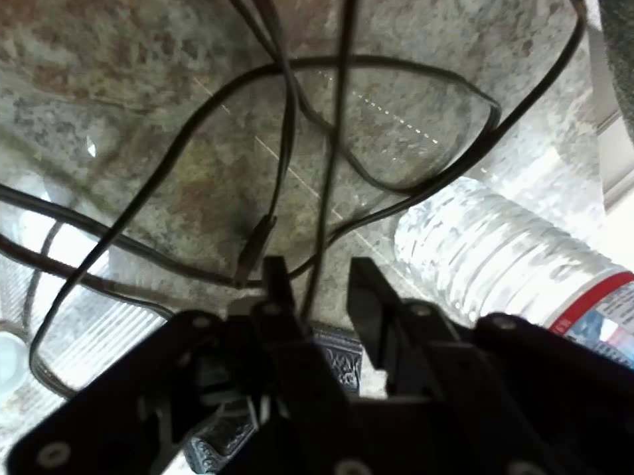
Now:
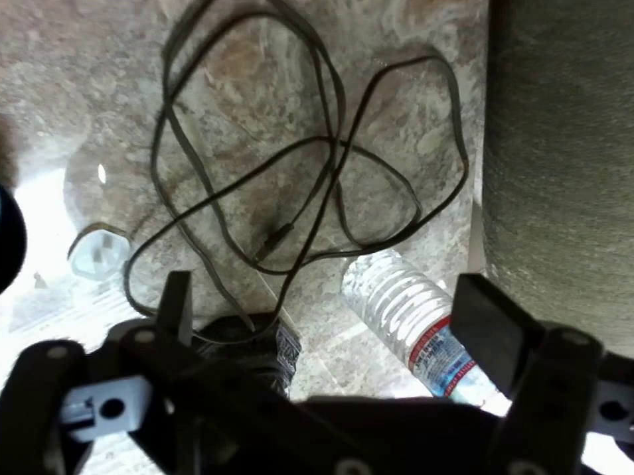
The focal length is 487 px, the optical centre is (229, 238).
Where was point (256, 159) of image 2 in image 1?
[161, 141]
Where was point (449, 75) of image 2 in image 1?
out of view
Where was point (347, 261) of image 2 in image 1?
[392, 219]
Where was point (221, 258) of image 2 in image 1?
[182, 292]
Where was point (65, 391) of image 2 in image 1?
on the gripper
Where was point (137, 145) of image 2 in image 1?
out of view
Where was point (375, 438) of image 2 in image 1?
on the gripper
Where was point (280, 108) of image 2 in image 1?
[160, 40]
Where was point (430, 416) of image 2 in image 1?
on the gripper
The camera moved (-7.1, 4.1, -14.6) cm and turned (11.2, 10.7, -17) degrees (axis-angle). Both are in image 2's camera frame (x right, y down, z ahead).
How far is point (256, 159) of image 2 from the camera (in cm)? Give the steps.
In image 1: (161, 141)
Lens distortion: small
Without the rotation = (161, 141) rotated by (-11.2, -10.7, 17) degrees = (87, 205)
Parallax in x = 87 - 256 = -169 px
Pixels from centre = 87 - 229 = -142 px
Depth = (focal length * move right - pixels from centre * move ahead) / parallax = (487 * (-7.1) - (-142) * (-14.6)) / (-169) = (-3457.7 - 2073.2) / (-169) = -5530.9 / (-169) = 32.7 cm
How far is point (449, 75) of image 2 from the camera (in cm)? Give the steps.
In image 1: out of view, so can't triangulate
Depth: about 35.1 cm
